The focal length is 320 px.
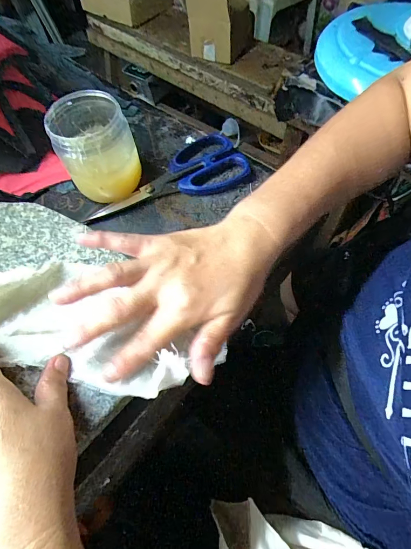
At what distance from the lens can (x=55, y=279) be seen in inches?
11.36

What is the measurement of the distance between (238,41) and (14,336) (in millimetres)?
1166

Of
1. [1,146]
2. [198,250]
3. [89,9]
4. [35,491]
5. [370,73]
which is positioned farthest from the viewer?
[89,9]

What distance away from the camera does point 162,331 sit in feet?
0.739

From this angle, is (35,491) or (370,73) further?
(370,73)

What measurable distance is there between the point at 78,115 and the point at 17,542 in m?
0.340

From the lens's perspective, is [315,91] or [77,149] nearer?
[77,149]

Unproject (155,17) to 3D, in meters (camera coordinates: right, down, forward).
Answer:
(-0.178, -0.905, 1.127)

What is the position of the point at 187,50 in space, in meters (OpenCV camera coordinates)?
(-0.056, -0.710, 1.013)

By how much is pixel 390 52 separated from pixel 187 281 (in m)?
0.562

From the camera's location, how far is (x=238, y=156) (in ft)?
1.164

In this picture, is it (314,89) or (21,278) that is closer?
(21,278)

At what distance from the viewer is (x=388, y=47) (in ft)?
1.707

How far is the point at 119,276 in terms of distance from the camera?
8.85 inches

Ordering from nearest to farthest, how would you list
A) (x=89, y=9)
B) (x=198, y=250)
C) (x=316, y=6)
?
(x=198, y=250) < (x=89, y=9) < (x=316, y=6)

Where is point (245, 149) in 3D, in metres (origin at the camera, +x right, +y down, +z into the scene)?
(0.143, -0.445, 1.137)

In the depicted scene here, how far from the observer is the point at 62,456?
0.175m

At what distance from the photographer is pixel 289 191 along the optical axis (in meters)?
0.256

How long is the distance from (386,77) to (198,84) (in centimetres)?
86.1

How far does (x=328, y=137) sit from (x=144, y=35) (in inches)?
44.92

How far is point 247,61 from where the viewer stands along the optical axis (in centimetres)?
91.1

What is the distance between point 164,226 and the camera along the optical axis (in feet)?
1.106

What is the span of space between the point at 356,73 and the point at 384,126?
0.358m
